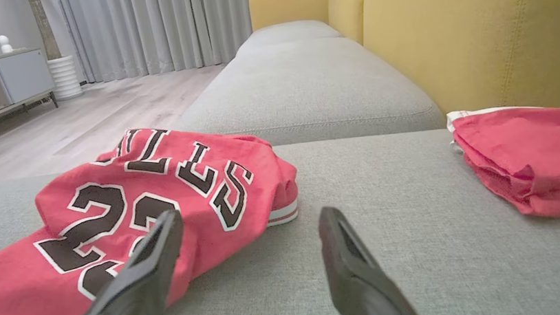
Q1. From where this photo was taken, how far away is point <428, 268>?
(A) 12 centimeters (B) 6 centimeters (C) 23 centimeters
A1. (C)

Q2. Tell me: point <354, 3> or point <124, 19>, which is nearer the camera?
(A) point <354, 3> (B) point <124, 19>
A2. (A)

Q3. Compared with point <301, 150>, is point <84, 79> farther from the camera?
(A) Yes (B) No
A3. (A)

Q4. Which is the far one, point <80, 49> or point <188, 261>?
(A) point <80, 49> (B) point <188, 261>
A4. (A)

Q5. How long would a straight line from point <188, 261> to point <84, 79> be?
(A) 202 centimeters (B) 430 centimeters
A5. (B)

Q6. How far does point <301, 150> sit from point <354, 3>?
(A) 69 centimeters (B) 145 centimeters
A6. (B)

